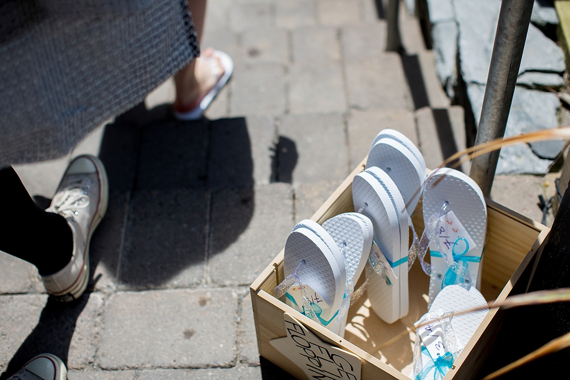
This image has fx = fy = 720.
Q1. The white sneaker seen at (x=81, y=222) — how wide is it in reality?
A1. It's about 3.5 inches across.

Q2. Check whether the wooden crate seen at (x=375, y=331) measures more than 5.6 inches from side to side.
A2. yes

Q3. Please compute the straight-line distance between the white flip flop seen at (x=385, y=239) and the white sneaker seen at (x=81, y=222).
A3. Looks like 20.3 inches.

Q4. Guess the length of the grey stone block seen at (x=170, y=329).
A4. Around 8.1 inches, longest side.

